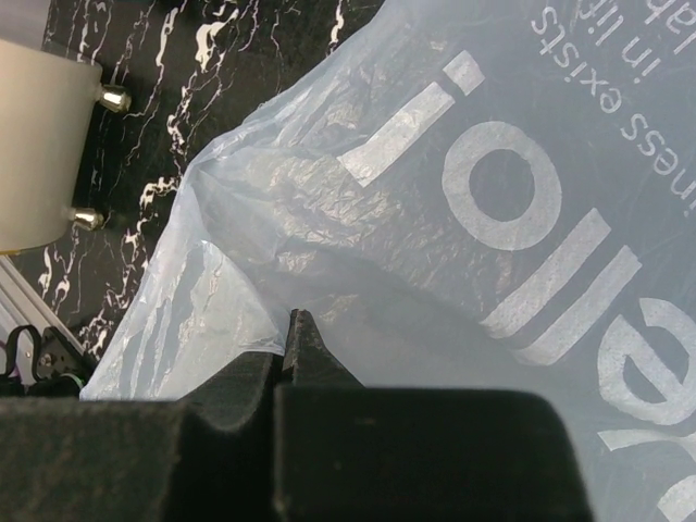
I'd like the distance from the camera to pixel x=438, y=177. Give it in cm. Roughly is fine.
Around 27 centimeters.
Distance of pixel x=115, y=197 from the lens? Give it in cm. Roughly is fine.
I'd estimate 47 centimeters.
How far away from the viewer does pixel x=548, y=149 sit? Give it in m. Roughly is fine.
Depth: 0.26 meters.
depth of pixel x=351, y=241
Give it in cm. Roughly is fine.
I'd say 26 centimeters.
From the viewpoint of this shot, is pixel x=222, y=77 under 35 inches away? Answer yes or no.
yes
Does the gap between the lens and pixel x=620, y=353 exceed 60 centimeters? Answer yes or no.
no
